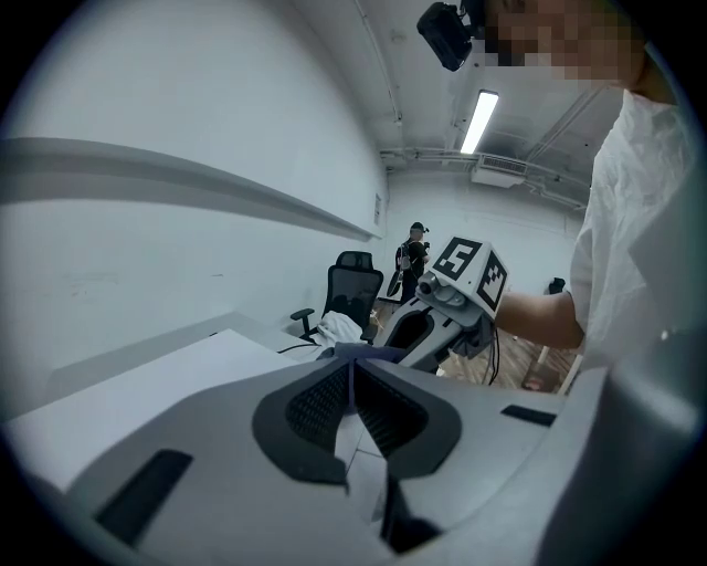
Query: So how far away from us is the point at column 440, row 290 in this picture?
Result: Roughly 18.9 centimetres.
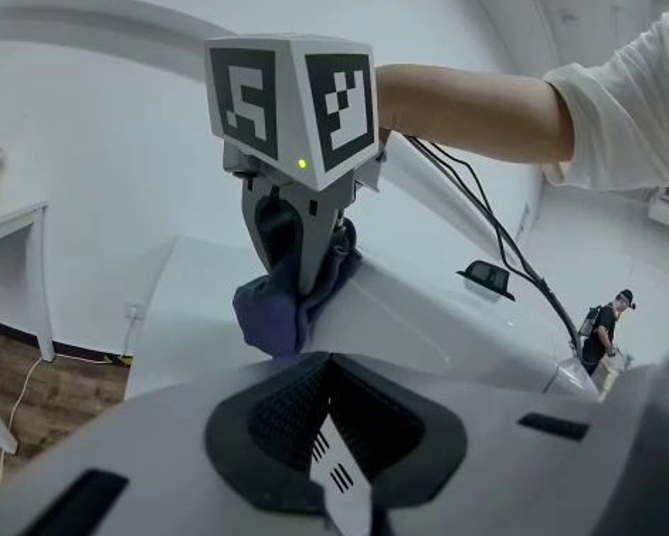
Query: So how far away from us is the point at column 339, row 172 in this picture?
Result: Roughly 10.0 centimetres.
